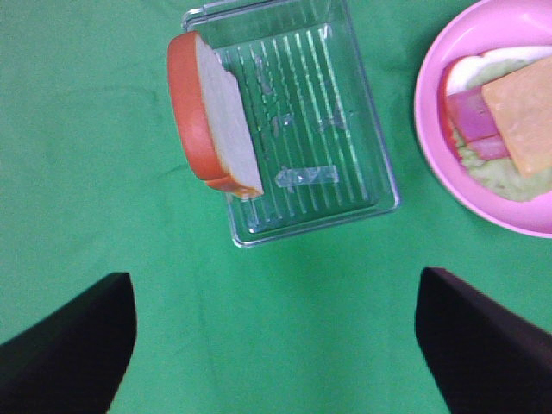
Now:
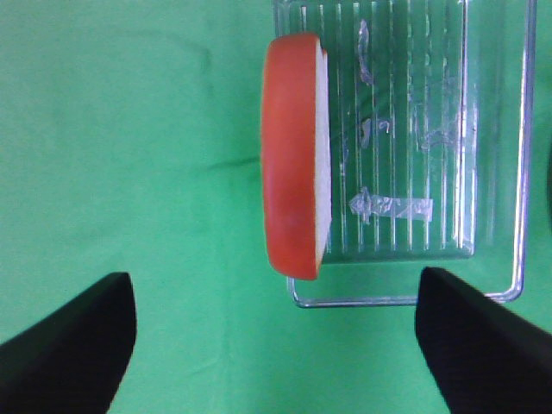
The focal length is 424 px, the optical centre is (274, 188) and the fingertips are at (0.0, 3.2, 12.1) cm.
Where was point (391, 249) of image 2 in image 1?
[314, 210]
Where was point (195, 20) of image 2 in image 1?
[143, 74]
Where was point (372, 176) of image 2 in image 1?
[287, 157]
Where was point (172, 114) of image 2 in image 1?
[135, 139]
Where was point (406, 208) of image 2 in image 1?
[317, 174]
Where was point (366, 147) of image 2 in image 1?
[278, 137]
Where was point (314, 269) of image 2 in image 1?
[222, 170]
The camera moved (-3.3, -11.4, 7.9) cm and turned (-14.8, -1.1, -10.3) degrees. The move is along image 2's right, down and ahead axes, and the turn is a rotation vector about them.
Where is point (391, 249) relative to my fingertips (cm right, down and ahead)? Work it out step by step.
Match in image 1: (314, 210)
Lens distortion: small
Without the rotation = (314, 210) rotated by (14.8, 1.1, 10.3) degrees = (328, 108)
Shift in y = 108 − 249 = -141 px
Pixels from centre = 108 − 188 = -80 px
Depth = (focal length × move down − pixels from centre × move ahead) ÷ shift = (424 × (-11.4) − (-80) × 7.9) ÷ (-141) = (-4833.6 − (-632)) ÷ (-141) = -4201.6 ÷ (-141) = 29.8 cm
Right of the camera = (x − centre x) × depth ÷ focal length = (391 − 274) × 29.8 ÷ 424 = 8.2 cm
Down from the camera = (y − centre y) × depth ÷ focal length = (249 − 188) × 29.8 ÷ 424 = 4.3 cm
From the fingertips = (right, down, depth) − fingertips = (8.2, 4.3, 29.8) − (0.0, 3.2, 12.1) = (8.2, 1.1, 17.7) cm
If I closed now, would that point be between the fingertips? no
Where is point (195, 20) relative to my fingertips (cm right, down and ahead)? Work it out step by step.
Match in image 1: (143, 74)
Lens distortion: small
Without the rotation = (143, 74) rotated by (14.8, 1.1, 10.3) degrees = (172, -78)
Shift in y = -78 − 20 = -98 px
Pixels from centre = -78 − 188 = -266 px
Depth = (focal length × move down − pixels from centre × move ahead) ÷ shift = (424 × (-11.4) − (-266) × 7.9) ÷ (-98) = (-4833.6 − (-2101.4)) ÷ (-98) = -2732.2 ÷ (-98) = 27.9 cm
Right of the camera ≈ -5.1 cm
Down from the camera ≈ -10.9 cm
From the fingertips = (right, down, depth) − fingertips = (-5.1, -10.9, 27.9) − (0.0, 3.2, 12.1) = (-5.1, -14.1, 15.8) cm
If I closed now, would that point be between the fingertips? no
